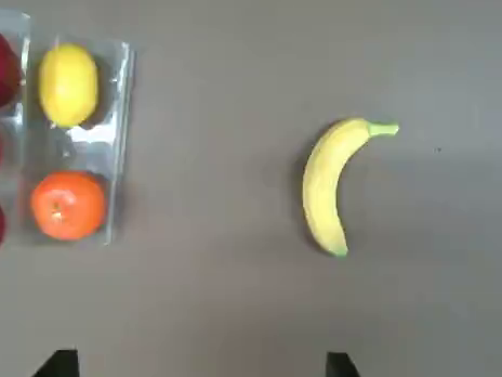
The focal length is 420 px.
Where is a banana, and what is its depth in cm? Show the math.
Pixel: (348, 134)
Edge pixels: (314, 237), (363, 119)
Size in the image = √((363 − 314)² + (237 − 119)²) = 128 px
Real size ≈ 14.8 cm
Distance = focal length × real size ÷ size in the image = 420 × 14.8 ÷ 128 = 48.6 cm
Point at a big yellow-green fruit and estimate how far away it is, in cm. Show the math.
Pixel: (67, 68)
Edge pixels: (68, 43), (68, 126)
Size in the image = 126 − 43 = 83 px
Real size ≈ 8.3 cm
Distance = focal length × real size ÷ size in the image = 420 × 8.3 ÷ 83 = 42.0 cm
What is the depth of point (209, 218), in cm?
52.3
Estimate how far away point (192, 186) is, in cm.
51.5
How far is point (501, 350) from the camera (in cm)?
56.4
